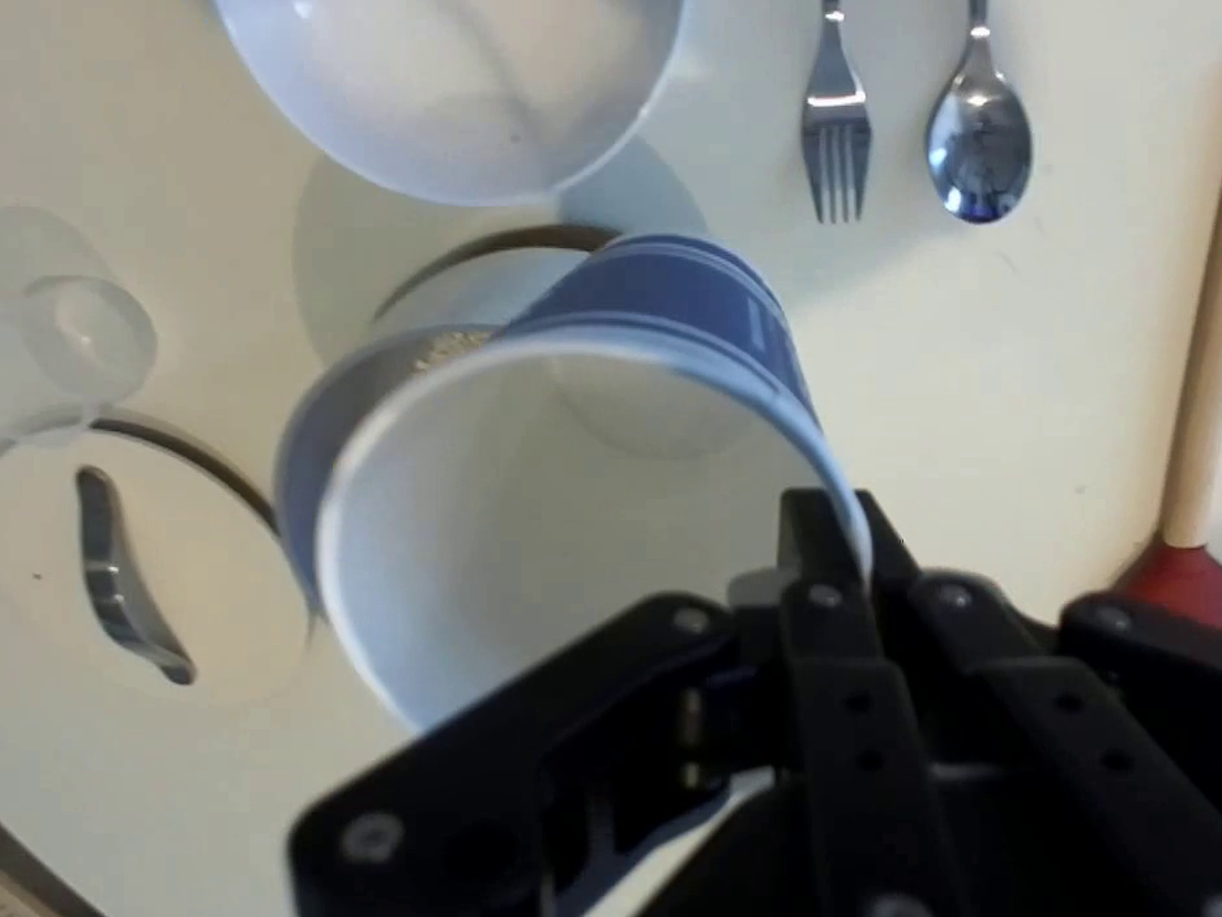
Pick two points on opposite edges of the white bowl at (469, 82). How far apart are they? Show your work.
Real size ≈ 14.9 cm
Edge pixels: (265, 90), (657, 90)
Size in pixels = 657 − 265 = 392 px
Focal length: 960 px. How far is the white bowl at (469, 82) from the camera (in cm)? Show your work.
Depth = focal length × real size ÷ size in pixels = 960 × 14.9 ÷ 392 = 36.5 cm
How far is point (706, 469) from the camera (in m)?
0.26
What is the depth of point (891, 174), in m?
0.40
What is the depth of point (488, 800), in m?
0.09
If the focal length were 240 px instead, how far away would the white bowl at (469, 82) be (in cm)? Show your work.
Depth = focal length × real size ÷ size in pixels = 240 × 14.9 ÷ 392 = 9.1 cm
